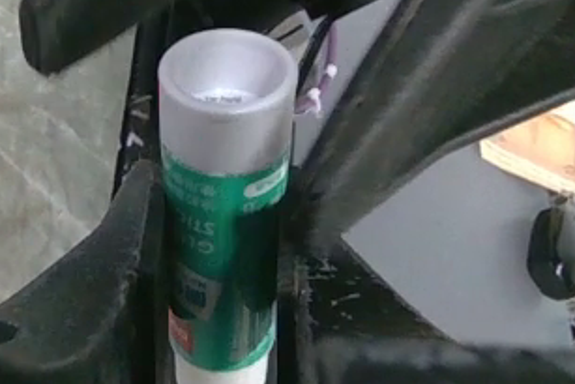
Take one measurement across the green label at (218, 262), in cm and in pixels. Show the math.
Actual span ≈ 1.3 cm
Endpoints: (173, 259), (276, 267)
Span in pixels = √((276 - 173)² + (267 - 259)²) = 103 px
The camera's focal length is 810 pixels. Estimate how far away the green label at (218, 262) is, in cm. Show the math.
Distance from the camera = focal length × actual span / span in pixels = 810 × 1.3 / 103 = 10.2 cm
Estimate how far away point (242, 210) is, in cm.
11.0
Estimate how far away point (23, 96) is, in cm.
38.7
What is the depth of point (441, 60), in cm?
9.6
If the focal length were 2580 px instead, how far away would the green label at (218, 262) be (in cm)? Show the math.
Distance from the camera = focal length × actual span / span in pixels = 2580 × 1.3 / 103 = 32.6 cm
